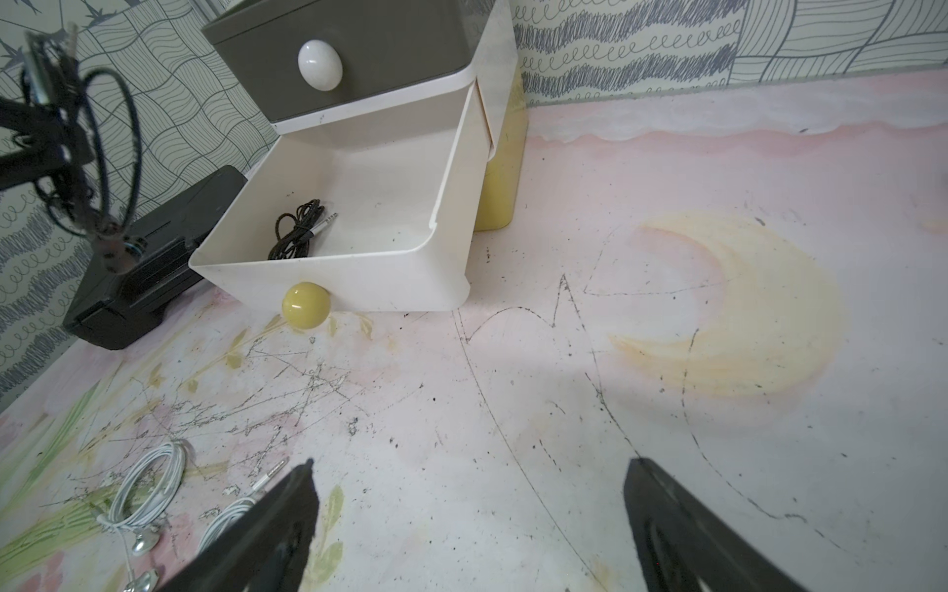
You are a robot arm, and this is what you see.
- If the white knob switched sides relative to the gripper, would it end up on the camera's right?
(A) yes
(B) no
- A
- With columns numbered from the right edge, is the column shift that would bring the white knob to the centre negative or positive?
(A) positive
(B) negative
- B
